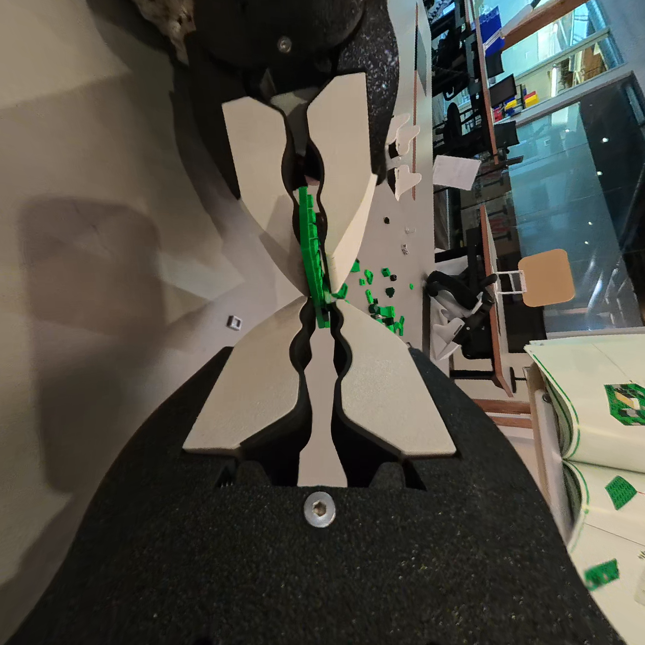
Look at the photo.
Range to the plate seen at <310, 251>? Its depth is about 11 cm.
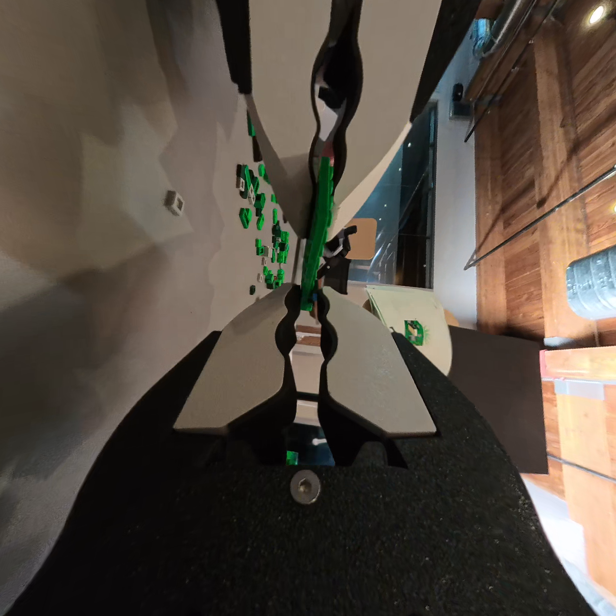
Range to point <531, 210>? Its depth is about 358 cm.
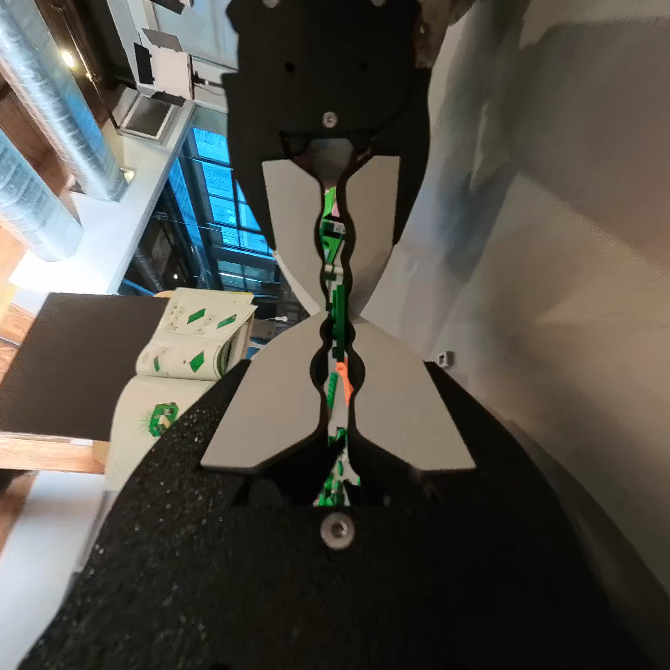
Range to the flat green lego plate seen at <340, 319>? Its depth is about 12 cm.
